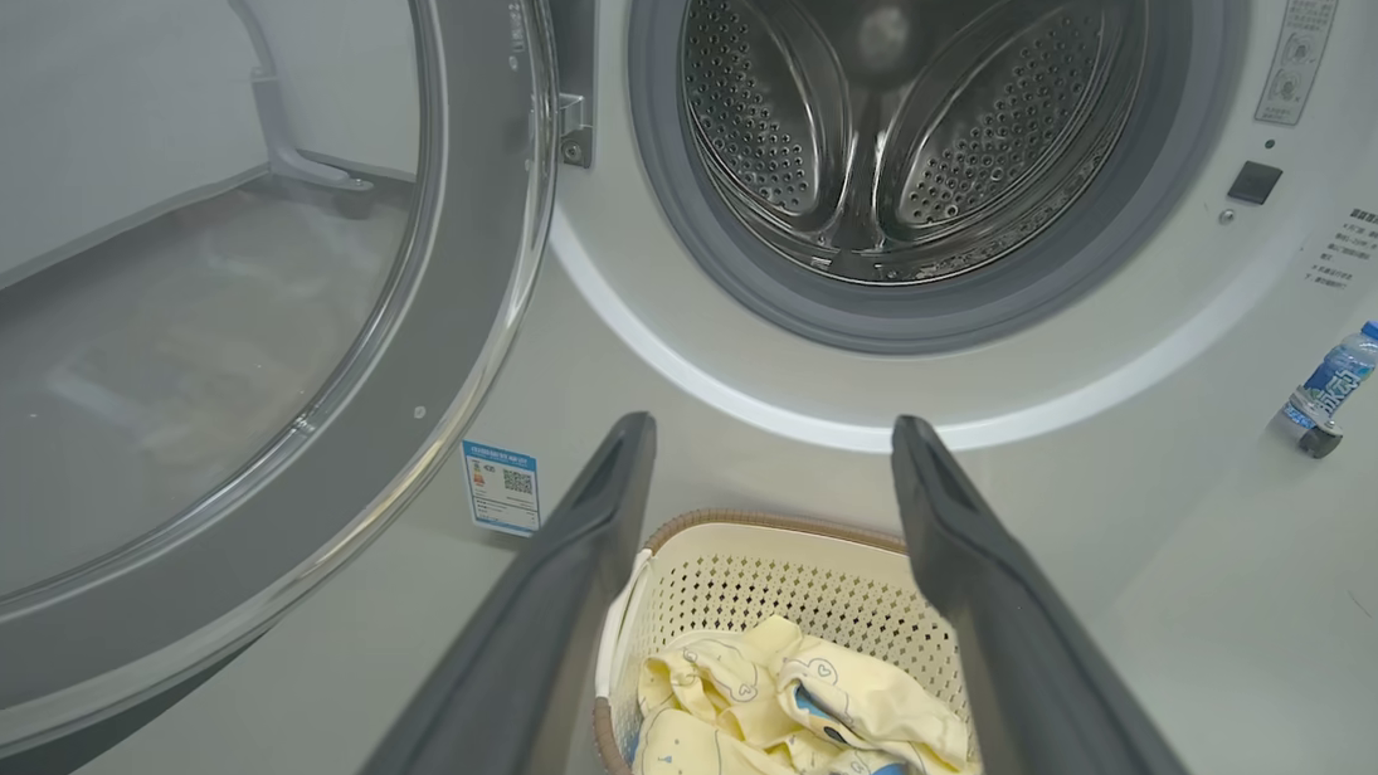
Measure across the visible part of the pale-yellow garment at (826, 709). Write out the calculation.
True size ≈ 21.8 cm
Edge pixels: (643, 714), (947, 706)
Size in the image = √((947 − 643)² + (714 − 706)²) = 304 px
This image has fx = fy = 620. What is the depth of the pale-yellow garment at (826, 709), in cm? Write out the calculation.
Distance = focal length × true size / size in the image = 620 × 21.8 / 304 = 44.5 cm
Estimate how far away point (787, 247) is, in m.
0.447
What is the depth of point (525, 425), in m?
0.496
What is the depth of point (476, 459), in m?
0.526
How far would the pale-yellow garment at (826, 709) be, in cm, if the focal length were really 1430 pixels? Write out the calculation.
Distance = focal length × true size / size in the image = 1430 × 21.8 / 304 = 102.5 cm
